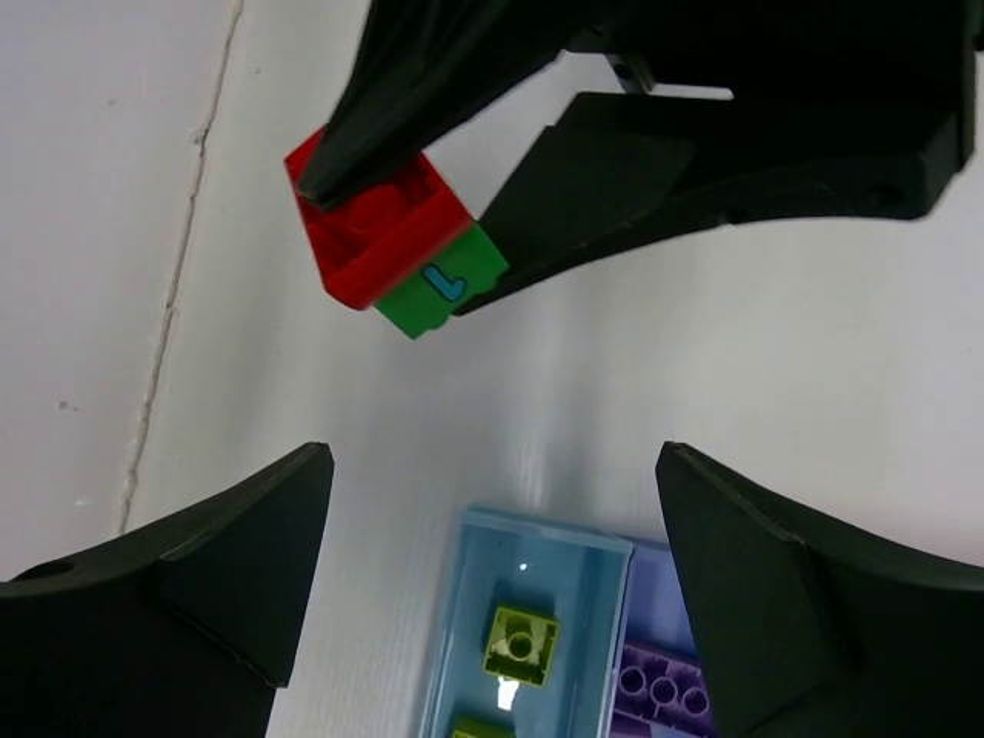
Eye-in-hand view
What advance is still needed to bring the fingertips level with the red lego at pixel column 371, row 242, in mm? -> The red lego at pixel column 371, row 242: 23 millimeters.
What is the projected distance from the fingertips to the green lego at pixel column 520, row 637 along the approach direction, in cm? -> 1.6 centimeters along the approach axis.
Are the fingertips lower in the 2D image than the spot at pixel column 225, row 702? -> No.
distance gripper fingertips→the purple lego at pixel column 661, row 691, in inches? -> Something like 8.2 inches.
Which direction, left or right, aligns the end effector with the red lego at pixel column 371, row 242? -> Pretty sure it's left.
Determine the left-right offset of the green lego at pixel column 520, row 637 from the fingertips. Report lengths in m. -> Probably 0.011 meters right.
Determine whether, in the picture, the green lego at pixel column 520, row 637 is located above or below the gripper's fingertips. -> The green lego at pixel column 520, row 637 appears below the gripper's fingertips in the picture.
